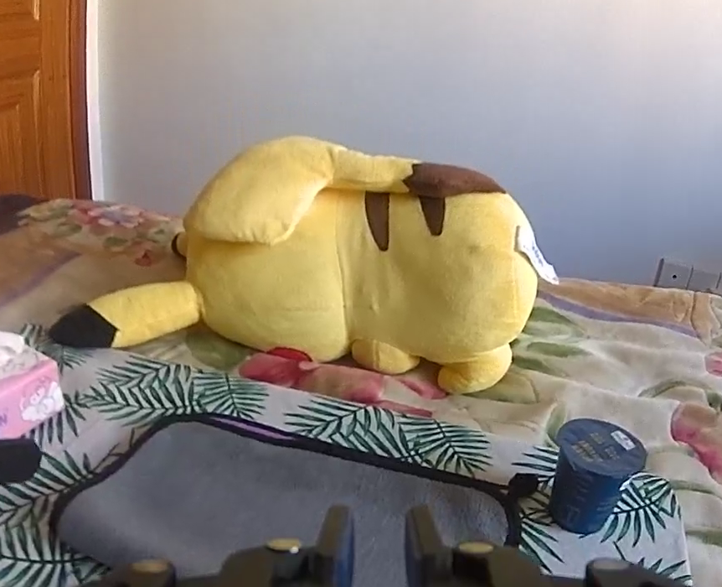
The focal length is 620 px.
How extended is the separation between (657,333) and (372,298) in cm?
39.0

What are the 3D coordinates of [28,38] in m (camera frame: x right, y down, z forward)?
(-0.935, -0.748, 1.471)

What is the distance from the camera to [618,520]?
0.42 meters

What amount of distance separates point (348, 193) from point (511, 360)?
0.792ft

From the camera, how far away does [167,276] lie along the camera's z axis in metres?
0.82

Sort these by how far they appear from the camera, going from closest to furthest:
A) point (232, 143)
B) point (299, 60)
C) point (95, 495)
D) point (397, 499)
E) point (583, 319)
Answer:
1. point (95, 495)
2. point (397, 499)
3. point (583, 319)
4. point (299, 60)
5. point (232, 143)

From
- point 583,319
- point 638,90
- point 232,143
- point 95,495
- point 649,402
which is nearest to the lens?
point 95,495

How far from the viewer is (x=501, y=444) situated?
0.50 meters

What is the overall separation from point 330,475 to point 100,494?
16.7cm

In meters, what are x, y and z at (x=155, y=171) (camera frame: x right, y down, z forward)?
(-0.640, -0.393, 1.847)

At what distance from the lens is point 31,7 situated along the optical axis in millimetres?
1450

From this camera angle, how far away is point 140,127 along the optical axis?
5.924 ft

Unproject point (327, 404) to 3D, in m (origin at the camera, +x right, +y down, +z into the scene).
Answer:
(-0.030, 0.097, 0.537)

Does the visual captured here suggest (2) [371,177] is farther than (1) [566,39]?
No

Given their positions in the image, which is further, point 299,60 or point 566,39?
point 299,60

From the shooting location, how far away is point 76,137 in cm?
176.4

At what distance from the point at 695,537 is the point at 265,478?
0.35 meters

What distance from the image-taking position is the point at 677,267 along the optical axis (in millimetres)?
1456

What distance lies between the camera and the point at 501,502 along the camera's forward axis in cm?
41.5

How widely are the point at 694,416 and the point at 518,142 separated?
104.3 centimetres

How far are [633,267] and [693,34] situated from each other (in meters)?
0.63

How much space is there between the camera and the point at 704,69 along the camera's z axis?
1263 millimetres

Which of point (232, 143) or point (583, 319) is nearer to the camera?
point (583, 319)
